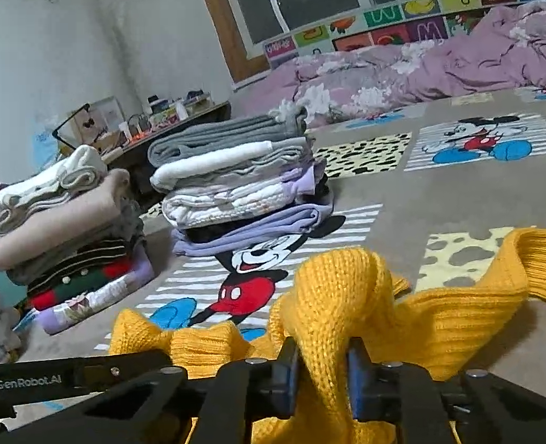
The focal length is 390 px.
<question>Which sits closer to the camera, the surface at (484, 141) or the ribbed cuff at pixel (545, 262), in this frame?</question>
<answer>The ribbed cuff at pixel (545, 262)</answer>
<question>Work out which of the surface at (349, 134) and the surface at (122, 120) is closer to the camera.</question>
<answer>The surface at (349, 134)</answer>
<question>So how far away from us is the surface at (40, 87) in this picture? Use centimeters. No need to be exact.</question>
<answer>Roughly 174cm</answer>
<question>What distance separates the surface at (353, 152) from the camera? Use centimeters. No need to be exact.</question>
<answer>Roughly 92cm</answer>
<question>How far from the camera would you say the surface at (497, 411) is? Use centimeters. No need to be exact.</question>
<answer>Roughly 6cm</answer>
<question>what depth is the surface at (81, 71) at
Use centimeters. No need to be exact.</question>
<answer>Roughly 197cm</answer>
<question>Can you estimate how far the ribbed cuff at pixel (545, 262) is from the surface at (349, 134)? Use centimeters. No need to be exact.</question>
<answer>Roughly 92cm</answer>
